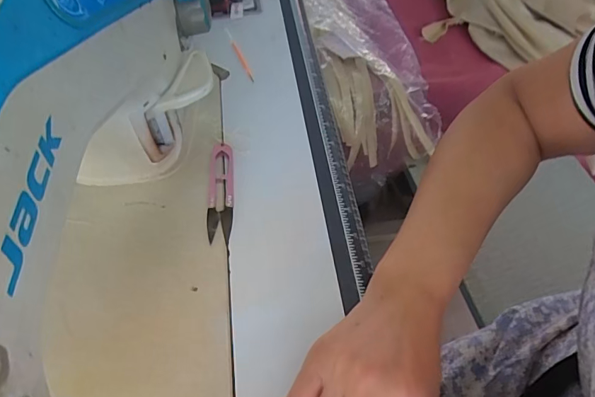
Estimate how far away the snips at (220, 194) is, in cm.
37.5
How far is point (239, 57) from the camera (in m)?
0.505
